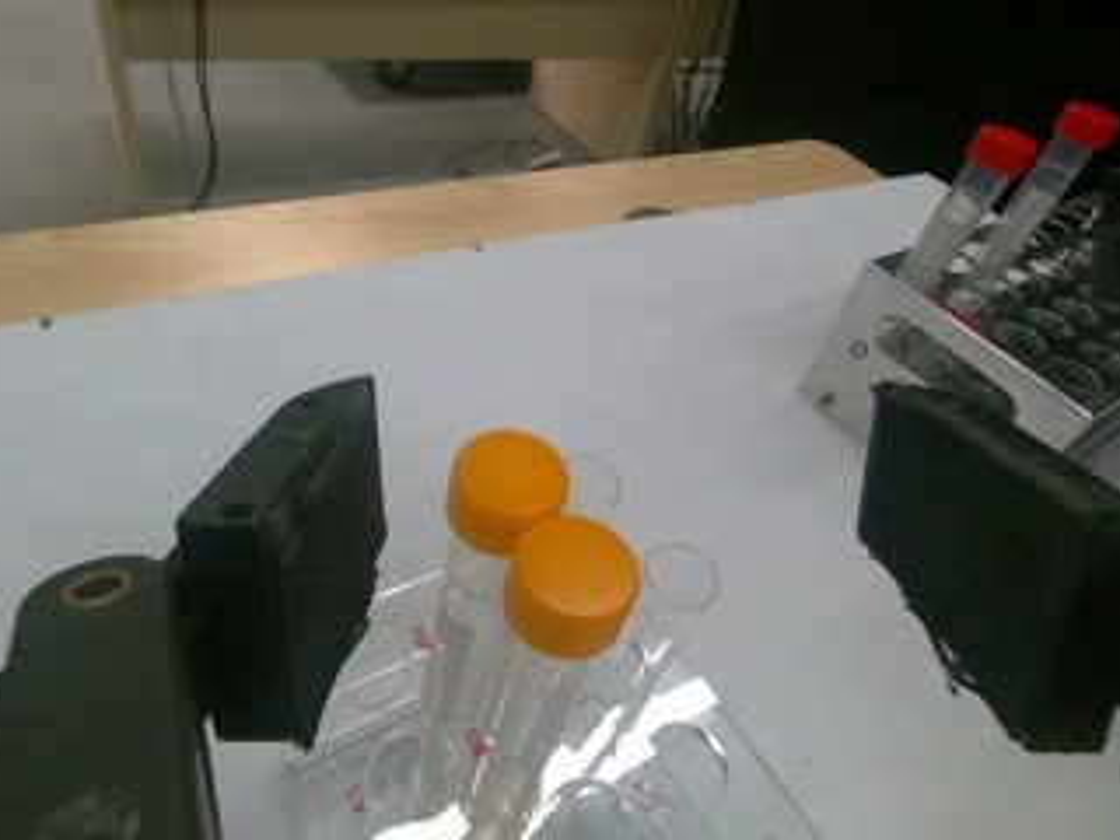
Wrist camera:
1. distance from the orange cap at (x=568, y=596) to the red screw cap at (x=1002, y=148)?
~25.9 centimeters.
2. I'm curious how wide the orange cap at (x=568, y=596) is.
~2.0 centimeters.
3. Tell me the distance from the viewpoint to the red screw cap at (x=1002, y=148).
~27.4 centimeters.
